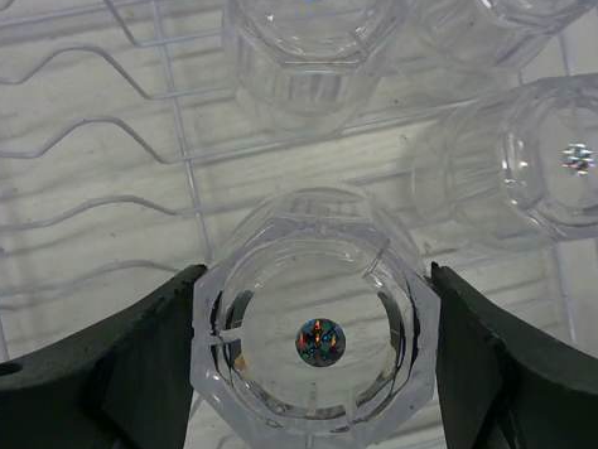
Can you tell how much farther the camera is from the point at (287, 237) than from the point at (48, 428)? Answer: Approximately 54 millimeters
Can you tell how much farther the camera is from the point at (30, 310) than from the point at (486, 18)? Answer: Approximately 104 millimeters
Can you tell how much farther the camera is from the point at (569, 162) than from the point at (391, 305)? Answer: Approximately 54 millimeters
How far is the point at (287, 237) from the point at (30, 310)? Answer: Approximately 219 millimeters
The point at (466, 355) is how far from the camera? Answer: Approximately 100 millimeters
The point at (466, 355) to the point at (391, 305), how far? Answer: Approximately 27 millimeters
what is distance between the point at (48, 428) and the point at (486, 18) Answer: Approximately 184 millimeters
